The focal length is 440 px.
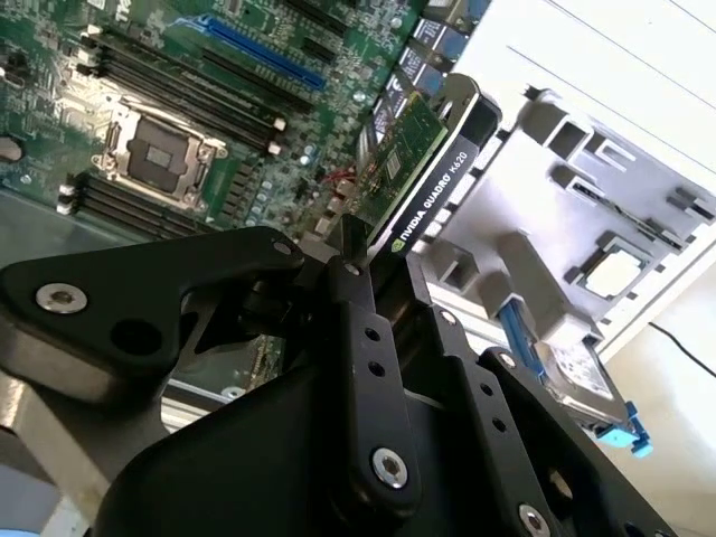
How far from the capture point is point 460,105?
12.4cm

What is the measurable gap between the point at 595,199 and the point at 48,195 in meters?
0.488

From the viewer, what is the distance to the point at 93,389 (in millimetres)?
63

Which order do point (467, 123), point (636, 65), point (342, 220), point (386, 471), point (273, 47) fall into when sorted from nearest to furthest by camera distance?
point (386, 471) → point (467, 123) → point (342, 220) → point (273, 47) → point (636, 65)

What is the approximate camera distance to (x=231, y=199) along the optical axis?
0.387 meters

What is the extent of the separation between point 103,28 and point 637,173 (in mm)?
455

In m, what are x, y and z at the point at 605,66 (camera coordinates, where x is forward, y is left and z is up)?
(0.358, -0.204, 0.165)

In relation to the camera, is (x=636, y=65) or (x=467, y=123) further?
(x=636, y=65)

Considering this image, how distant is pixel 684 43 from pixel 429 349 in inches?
15.64

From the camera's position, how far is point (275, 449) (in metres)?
0.066

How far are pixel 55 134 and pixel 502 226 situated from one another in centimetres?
40.3

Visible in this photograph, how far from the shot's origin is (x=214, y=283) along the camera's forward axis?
3.42 inches

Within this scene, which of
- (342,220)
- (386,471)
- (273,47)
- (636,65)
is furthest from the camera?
(636,65)

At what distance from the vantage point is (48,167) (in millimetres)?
377

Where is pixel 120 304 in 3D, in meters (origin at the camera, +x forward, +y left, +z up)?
(0.070, 0.037, -0.006)

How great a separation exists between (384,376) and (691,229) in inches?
18.77

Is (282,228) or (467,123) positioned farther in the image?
(282,228)

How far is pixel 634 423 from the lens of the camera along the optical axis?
37.5 centimetres

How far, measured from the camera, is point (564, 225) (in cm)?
42.5

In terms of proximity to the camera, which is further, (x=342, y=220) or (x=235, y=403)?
(x=342, y=220)

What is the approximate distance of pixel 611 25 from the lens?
0.343 m

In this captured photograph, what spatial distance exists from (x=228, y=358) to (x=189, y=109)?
0.659 feet

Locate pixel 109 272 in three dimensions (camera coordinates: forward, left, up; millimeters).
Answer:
(74, 42, -1)
